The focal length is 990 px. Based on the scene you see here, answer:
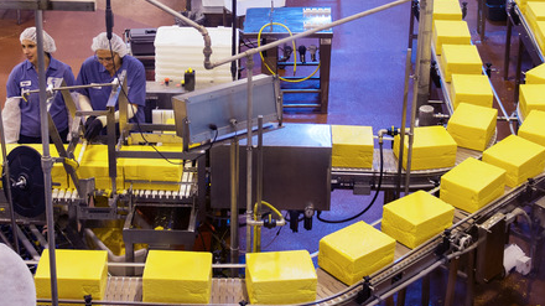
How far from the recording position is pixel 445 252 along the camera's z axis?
21.1 feet

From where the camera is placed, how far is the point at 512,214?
685cm

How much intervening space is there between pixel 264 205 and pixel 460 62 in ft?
8.93

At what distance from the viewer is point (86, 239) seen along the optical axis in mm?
7205

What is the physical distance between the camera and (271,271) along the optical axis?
19.0 ft

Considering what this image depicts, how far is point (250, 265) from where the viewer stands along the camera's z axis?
5.86 metres

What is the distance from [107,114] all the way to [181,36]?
2902 millimetres

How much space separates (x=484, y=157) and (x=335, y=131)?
109 centimetres

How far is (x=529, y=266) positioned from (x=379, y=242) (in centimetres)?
204

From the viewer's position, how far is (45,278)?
5682 millimetres

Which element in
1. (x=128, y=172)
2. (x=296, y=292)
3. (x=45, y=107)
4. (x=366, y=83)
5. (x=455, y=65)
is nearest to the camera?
(x=45, y=107)

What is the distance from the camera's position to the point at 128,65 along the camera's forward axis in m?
7.82

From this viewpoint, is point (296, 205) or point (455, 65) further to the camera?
point (455, 65)

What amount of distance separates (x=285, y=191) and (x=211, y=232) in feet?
4.07

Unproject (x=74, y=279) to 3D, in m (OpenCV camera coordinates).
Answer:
(-1.13, 0.72, 5.67)

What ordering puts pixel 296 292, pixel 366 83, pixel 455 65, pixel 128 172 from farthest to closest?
pixel 366 83
pixel 455 65
pixel 128 172
pixel 296 292

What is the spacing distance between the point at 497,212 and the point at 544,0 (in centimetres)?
427

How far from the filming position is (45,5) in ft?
11.8

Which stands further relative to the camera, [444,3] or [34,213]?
[444,3]

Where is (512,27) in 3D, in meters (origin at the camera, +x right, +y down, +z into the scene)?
(2.84, -1.48, 11.74)

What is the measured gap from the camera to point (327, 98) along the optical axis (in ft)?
34.3

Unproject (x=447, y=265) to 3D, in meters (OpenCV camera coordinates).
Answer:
(1.18, 0.76, 6.67)
